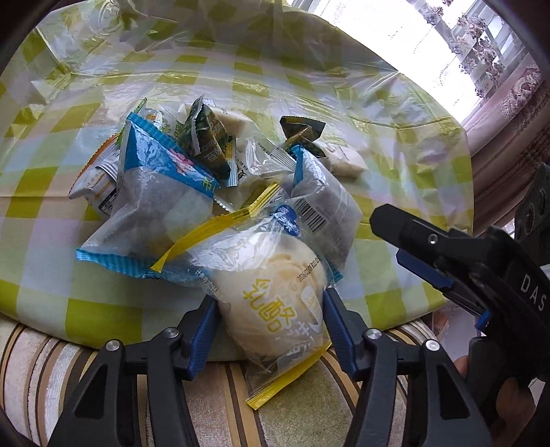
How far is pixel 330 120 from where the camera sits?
29.6cm

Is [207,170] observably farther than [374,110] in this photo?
No

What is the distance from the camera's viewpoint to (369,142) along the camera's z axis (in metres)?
0.314

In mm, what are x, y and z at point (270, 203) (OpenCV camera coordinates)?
(0, -21, 127)

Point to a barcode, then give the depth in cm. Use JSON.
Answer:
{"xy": [310, 215], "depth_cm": 12.9}

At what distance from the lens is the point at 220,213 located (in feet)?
0.488

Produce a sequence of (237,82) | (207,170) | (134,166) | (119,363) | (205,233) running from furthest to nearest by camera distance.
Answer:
(237,82), (207,170), (205,233), (134,166), (119,363)

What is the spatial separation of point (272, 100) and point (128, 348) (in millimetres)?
319

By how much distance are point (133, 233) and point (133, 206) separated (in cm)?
1.3

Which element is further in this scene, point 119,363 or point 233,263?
point 233,263

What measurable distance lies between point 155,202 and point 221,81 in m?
0.272

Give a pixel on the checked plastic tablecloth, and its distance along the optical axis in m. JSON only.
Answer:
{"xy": [102, 310], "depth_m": 0.092}

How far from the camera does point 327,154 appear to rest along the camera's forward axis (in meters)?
0.210

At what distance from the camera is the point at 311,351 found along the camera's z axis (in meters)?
0.095

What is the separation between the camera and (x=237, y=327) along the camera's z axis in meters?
0.094

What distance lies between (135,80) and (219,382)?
357 mm

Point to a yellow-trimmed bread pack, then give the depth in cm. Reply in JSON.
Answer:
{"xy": [271, 299], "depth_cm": 9.2}

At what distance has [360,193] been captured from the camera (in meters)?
0.229

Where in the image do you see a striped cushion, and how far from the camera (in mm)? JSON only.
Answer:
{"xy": [223, 405], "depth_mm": 82}

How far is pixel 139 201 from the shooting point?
0.264ft

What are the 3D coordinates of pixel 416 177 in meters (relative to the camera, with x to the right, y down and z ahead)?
(0.279, -0.115, 0.323)

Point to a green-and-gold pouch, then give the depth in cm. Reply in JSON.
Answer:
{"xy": [206, 144], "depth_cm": 11.9}

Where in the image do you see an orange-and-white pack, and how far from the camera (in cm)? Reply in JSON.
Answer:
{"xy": [96, 178], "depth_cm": 9.2}
